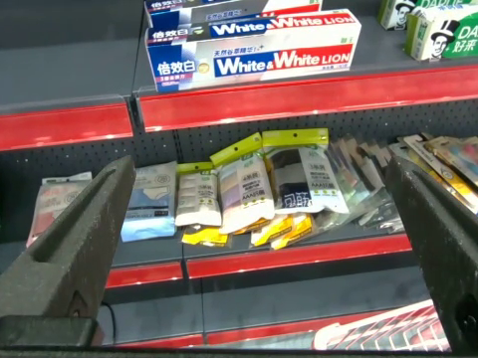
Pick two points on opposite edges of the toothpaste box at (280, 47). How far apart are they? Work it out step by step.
Real size ≈ 22.4 cm
Edges: (150, 61), (357, 39)
Size in the image = √((357 − 150)² + (61 − 39)²) = 208 px
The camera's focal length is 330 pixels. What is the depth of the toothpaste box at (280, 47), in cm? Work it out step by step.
Distance = focal length × real size / size in the image = 330 × 22.4 / 208 = 35.5 cm
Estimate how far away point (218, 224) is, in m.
0.69
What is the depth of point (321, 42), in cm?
35.0
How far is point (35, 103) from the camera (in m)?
0.37
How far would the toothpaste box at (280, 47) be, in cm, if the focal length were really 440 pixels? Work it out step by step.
Distance = focal length × real size / size in the image = 440 × 22.4 / 208 = 47.4 cm
